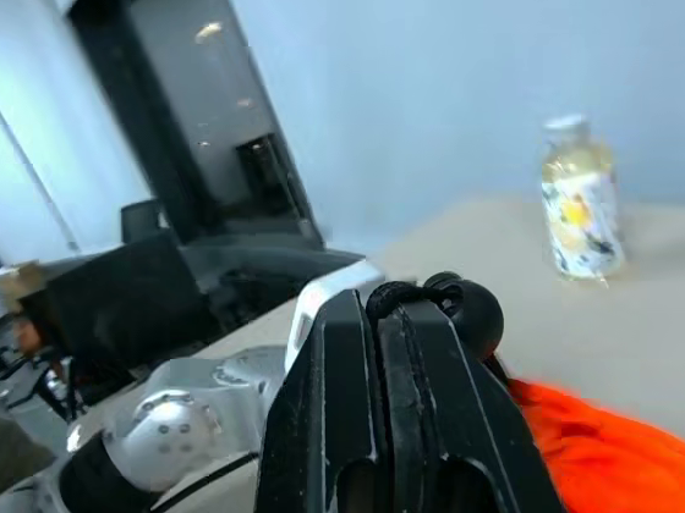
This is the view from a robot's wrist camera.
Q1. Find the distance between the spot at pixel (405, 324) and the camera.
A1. 7.8 centimetres.

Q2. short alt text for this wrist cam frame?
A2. Black gripper over a table with orange cloth

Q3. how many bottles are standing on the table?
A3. One

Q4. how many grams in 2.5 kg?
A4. 2500 g

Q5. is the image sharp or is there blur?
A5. It's blurry overall, with the background and the bottle noticeably soft.

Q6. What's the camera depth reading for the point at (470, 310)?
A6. 9.6 centimetres.

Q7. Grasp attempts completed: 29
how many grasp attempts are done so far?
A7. 29 attempts

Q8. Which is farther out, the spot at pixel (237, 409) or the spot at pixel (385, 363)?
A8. The spot at pixel (237, 409).

